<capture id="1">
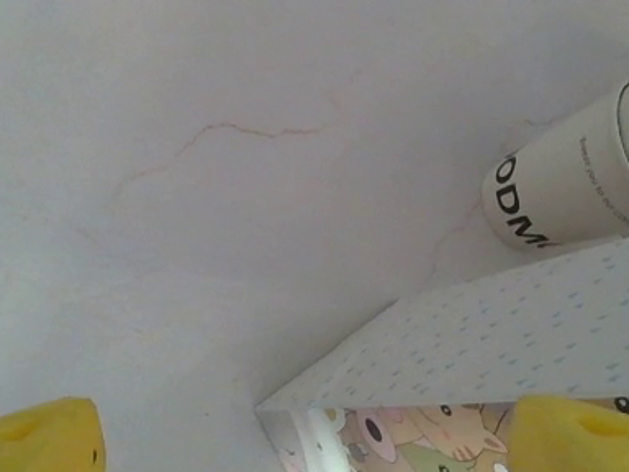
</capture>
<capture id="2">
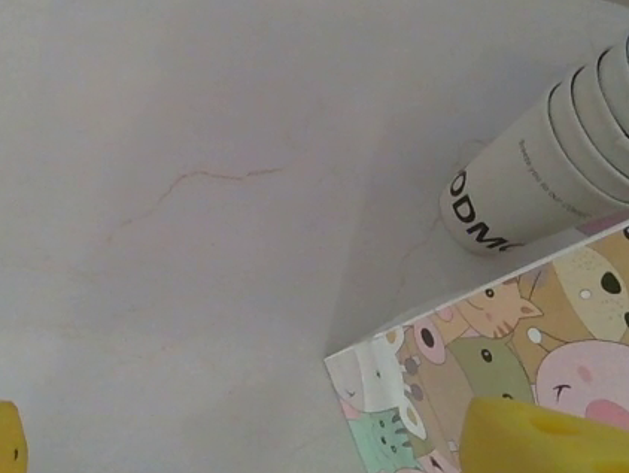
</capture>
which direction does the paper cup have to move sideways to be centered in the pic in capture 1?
left
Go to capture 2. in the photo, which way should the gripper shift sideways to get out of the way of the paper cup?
left
